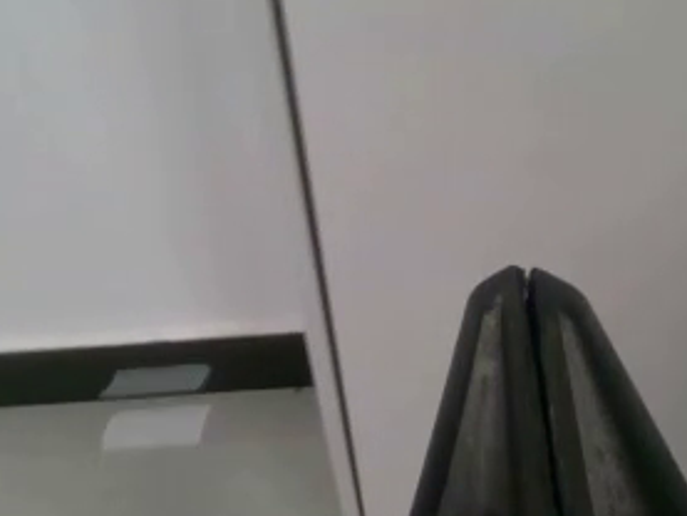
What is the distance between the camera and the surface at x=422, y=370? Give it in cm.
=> 33 centimetres.
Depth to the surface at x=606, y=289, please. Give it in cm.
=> 30 centimetres.
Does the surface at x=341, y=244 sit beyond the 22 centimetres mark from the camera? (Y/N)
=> Y.
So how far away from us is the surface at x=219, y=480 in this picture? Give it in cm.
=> 53 centimetres.
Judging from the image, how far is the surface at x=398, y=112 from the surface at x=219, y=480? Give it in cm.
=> 34 centimetres.
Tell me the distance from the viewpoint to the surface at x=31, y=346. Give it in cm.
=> 57 centimetres.
